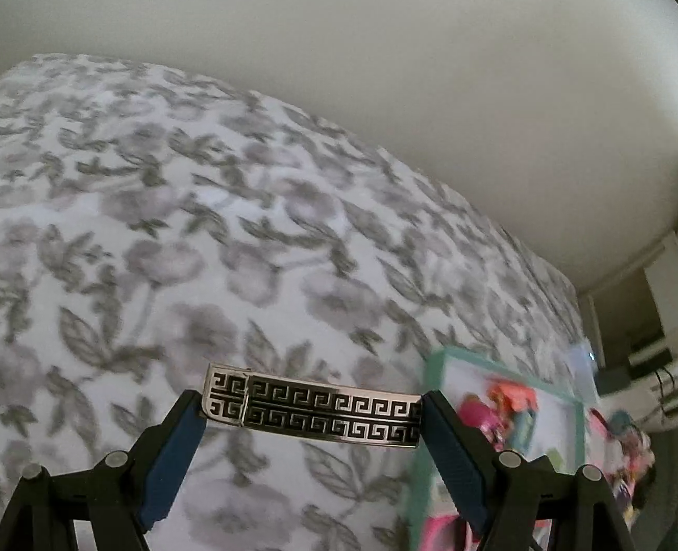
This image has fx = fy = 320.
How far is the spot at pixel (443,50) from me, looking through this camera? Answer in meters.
0.356 m.
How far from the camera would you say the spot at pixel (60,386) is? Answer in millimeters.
149 mm.
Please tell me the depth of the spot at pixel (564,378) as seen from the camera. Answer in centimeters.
38.4 cm.
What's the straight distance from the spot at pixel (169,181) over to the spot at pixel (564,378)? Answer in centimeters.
58.0 cm.
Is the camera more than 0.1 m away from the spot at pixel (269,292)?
Yes.
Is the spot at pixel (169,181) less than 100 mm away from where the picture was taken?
No.
